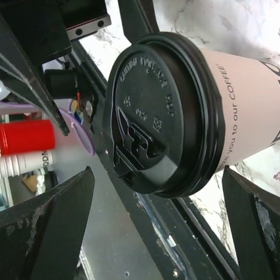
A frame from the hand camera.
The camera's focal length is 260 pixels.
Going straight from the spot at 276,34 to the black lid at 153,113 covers 12.9 cm.
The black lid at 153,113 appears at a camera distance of 12.5 cm.
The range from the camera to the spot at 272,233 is 7.4 cm.
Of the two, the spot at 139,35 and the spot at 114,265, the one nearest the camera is the spot at 139,35.
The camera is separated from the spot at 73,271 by 11.9 cm.
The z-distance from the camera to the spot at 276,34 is 18.2 cm.
